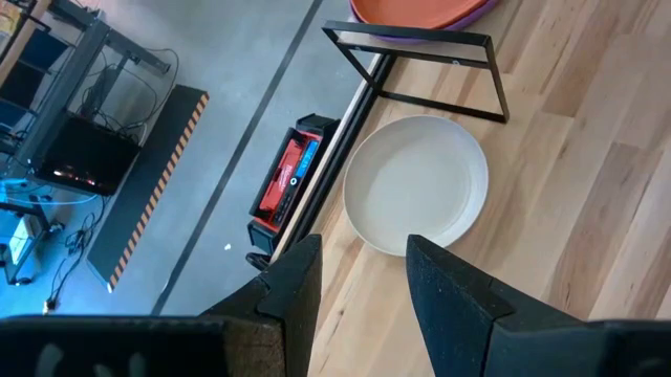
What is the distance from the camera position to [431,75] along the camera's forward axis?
524mm

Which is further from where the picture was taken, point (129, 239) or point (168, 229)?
point (129, 239)

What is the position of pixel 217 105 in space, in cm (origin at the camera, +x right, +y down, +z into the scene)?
(-82.2, -58.9, 231.6)

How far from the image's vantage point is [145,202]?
7.826 feet

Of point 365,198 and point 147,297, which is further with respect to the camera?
point 147,297

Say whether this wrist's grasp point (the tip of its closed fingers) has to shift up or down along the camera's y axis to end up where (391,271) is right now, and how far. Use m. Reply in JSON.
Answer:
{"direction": "down", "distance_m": 0.090}

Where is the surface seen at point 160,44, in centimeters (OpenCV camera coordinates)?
(-158.7, -132.0, 302.1)

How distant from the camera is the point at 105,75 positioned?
8.582 ft

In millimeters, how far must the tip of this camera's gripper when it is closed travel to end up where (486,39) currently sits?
272

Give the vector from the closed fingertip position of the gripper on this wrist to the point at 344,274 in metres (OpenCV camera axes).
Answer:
(0.000, 0.103, 0.386)

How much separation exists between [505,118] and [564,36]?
0.457 feet

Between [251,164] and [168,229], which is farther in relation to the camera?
[168,229]

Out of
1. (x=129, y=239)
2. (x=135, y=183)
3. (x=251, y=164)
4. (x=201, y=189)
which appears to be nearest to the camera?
(x=251, y=164)

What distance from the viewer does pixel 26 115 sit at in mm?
2598

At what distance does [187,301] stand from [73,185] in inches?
55.06

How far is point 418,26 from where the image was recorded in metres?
0.38

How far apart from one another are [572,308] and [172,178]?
2.42m

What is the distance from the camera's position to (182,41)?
2.85m

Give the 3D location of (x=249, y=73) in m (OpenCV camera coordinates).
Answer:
(-0.589, -0.781, 2.249)

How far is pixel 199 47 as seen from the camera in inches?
104.97

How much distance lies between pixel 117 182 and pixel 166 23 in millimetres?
1556

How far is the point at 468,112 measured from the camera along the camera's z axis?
0.47 meters

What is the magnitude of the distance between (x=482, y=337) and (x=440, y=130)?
44.0 cm

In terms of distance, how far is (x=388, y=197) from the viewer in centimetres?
49.5

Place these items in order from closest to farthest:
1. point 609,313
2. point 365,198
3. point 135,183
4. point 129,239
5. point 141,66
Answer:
point 609,313, point 365,198, point 129,239, point 135,183, point 141,66

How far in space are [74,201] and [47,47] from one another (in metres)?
1.26

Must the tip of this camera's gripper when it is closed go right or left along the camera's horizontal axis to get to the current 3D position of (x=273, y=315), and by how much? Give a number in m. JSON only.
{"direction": "left", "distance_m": 0.021}
